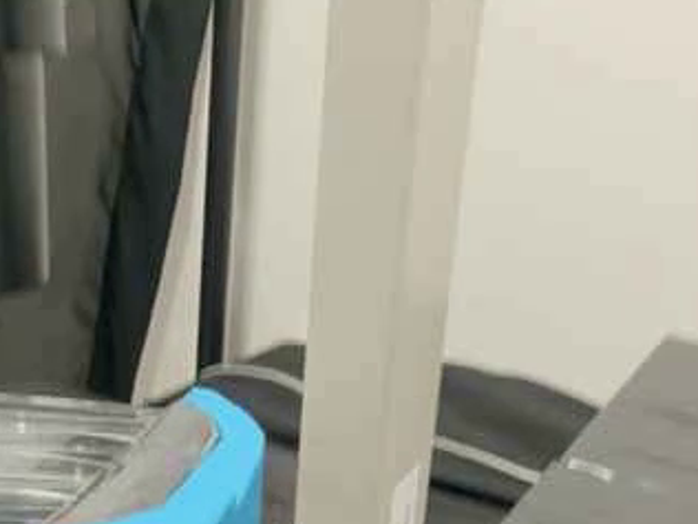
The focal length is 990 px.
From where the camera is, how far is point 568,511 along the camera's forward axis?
38.9 cm

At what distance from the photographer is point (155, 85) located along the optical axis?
1.129 m

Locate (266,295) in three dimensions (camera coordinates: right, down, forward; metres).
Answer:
(-0.096, 0.038, 1.160)

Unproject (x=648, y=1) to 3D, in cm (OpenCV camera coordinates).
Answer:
(25.4, -22.2, 91.2)

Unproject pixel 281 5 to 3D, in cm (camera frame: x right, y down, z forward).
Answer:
(-7.2, -27.0, 107.0)

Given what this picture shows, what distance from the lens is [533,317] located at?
3.293 feet

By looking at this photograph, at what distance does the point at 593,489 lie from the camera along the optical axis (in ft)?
1.337

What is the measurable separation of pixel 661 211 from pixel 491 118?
0.581 feet

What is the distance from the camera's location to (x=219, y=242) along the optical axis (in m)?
1.099

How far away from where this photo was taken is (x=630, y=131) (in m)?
0.938

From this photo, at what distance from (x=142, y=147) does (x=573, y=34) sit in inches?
19.42

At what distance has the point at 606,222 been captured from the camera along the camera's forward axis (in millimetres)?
962

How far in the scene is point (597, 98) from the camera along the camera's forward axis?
37.16 inches

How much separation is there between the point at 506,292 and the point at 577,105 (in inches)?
7.48

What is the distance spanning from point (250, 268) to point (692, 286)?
0.475 meters

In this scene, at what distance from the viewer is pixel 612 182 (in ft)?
3.123
